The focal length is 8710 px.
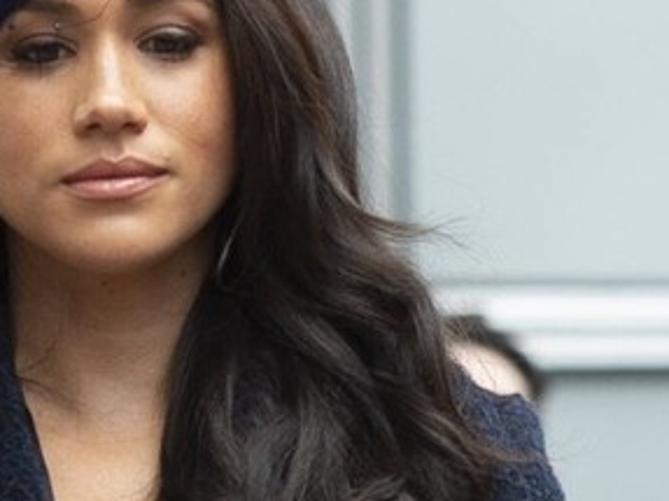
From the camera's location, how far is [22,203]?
16.9ft

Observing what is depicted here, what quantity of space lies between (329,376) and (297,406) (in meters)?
0.04

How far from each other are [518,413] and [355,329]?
111 mm

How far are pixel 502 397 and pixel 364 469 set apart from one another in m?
0.17

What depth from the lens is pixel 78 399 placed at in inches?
207

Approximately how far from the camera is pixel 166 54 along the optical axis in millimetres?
5134

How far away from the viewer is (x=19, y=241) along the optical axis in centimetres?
538

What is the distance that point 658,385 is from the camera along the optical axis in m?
12.4

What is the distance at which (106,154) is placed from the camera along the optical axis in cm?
508

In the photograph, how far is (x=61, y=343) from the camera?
5.29 metres

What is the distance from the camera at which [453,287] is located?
12.0 m

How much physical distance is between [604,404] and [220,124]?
7.13 m

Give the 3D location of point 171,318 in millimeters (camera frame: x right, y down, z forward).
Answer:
(-99, 41, 5300)

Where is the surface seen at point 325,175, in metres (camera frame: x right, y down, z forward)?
(-0.01, -0.04, 5.24)

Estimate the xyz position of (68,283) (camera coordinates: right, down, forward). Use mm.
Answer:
(-161, 20, 5287)

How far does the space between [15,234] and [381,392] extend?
12.2 inches

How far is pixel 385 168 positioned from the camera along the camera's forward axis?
1221cm

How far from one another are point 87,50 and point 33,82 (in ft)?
0.19
